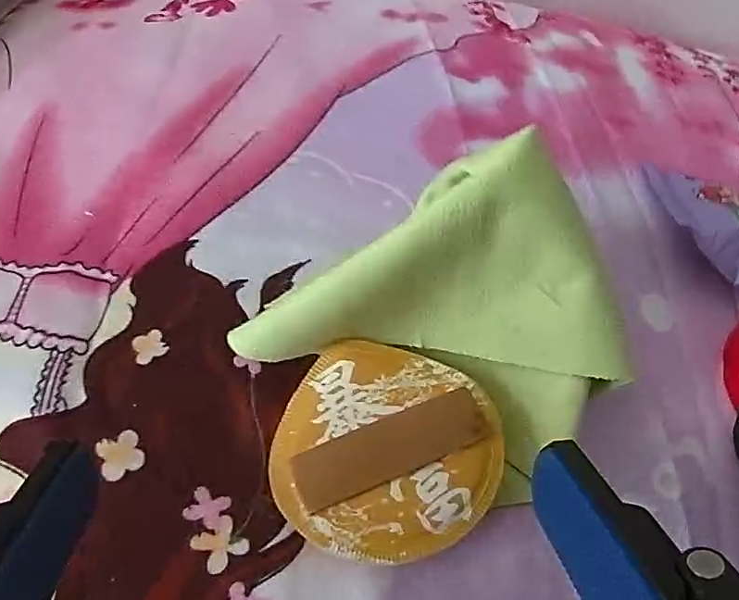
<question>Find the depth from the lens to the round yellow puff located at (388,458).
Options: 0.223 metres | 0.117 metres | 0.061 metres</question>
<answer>0.117 metres</answer>
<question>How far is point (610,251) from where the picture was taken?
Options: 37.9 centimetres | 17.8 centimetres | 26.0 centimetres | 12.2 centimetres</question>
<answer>17.8 centimetres</answer>
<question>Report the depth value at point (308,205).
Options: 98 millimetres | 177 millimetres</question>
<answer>177 millimetres</answer>
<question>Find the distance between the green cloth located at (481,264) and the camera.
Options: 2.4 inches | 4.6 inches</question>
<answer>4.6 inches</answer>
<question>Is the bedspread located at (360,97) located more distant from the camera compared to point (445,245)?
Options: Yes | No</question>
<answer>Yes</answer>
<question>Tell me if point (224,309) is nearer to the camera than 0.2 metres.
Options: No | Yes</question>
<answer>Yes</answer>
